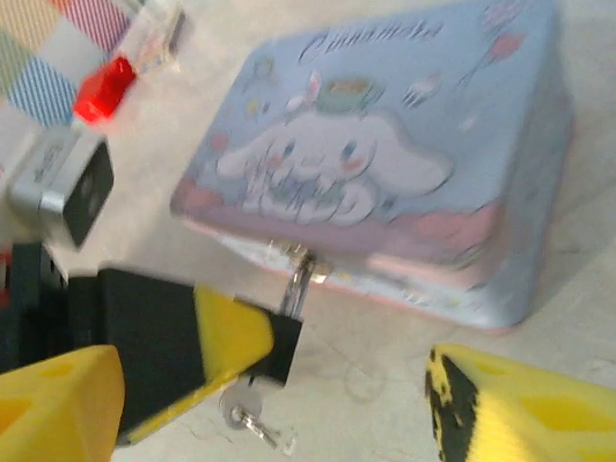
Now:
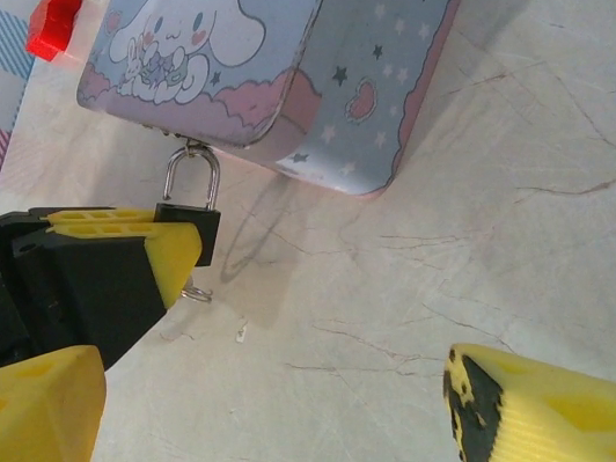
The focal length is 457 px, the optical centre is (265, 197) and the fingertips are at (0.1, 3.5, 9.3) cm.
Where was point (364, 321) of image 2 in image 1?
[431, 457]
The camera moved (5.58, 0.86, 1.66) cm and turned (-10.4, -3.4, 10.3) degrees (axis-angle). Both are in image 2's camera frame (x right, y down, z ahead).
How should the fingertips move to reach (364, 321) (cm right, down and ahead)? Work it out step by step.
In image 1: (431, 457)
Lens distortion: small
Corrected for the turn = (431, 457) rotated by (10.4, 3.4, -10.3) degrees = (483, 328)
Shift in x = 483 - 364 = 119 px
Pixels from centre = 483 - 265 = 218 px
Depth = (focal length × move right - pixels from centre × move ahead) / shift = (457 × 5.58 - 218 × 1.66) / 119 = (2550.06 - 361.88) / 119 = 2188.18 / 119 = 18.4 cm
Right of the camera = (x - centre x) × depth / focal length = (364 - 265) × 18.4 / 457 = 4.0 cm
Down from the camera = (y - centre y) × depth / focal length = (321 - 197) × 18.4 / 457 = 5.0 cm
Offset = (right, down, depth) - fingertips = (4.0, 5.0, 18.4) - (0.1, 3.5, 9.3) = (3.9, 1.5, 9.1) cm
Between the fingers? no
